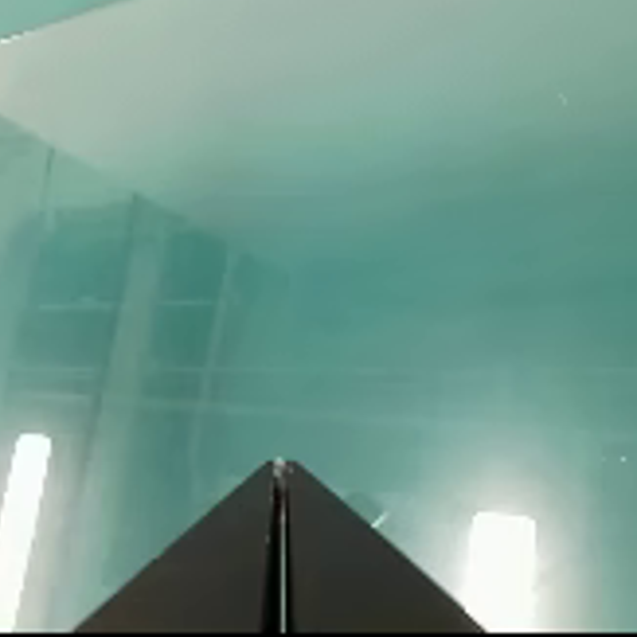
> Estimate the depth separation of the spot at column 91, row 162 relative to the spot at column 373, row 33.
Approximately 0.108 m.
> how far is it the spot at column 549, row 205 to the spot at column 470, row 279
Approximately 0.051 m.
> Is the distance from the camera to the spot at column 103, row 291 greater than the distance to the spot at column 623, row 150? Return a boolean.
True
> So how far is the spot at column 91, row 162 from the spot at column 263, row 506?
Approximately 0.547 m.
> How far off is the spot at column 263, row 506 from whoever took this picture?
Approximately 0.144 m.
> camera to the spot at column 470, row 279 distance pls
Approximately 0.463 m.
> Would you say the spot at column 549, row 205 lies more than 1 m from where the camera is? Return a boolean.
False
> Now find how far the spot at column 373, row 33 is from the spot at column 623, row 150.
Approximately 0.172 m.
